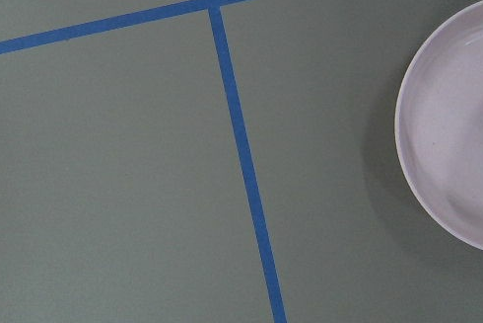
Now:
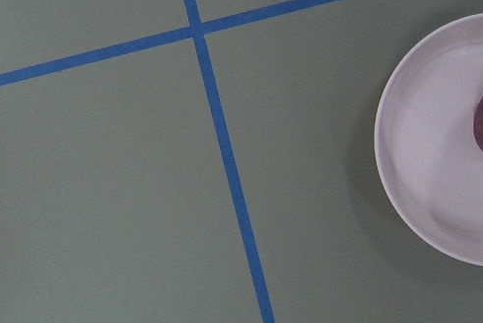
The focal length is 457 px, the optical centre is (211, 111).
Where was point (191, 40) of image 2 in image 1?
[206, 11]
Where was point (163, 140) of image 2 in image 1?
[173, 116]
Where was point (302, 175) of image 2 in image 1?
[316, 157]
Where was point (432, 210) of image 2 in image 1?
[450, 197]
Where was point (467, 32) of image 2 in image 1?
out of view
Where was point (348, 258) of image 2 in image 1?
[361, 244]
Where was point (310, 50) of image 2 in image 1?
[330, 27]
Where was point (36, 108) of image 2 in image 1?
[41, 78]
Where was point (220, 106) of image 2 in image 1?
[234, 82]
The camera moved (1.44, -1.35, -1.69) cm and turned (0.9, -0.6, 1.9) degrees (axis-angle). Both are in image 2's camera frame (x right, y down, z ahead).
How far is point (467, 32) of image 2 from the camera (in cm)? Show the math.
Same point in image 1: out of view, so can't triangulate
Estimated depth ≈ 36.4 cm
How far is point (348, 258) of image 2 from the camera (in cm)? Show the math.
Same point in image 1: (361, 244)
Lens distortion: small
Corrected for the turn = (361, 244) rotated by (-0.9, 0.6, -1.9) degrees = (372, 247)
Disparity in x = 372 − 348 = 24 px
Pixels from centre = 372 − 211 = 161 px
Depth = (focal length × move right − pixels from centre × move ahead) / disparity = (457 × 1.44 − 161 × (-1.69)) / 24 = (658.08 − (-272.09)) / 24 = 930.17 / 24 = 38.8 cm
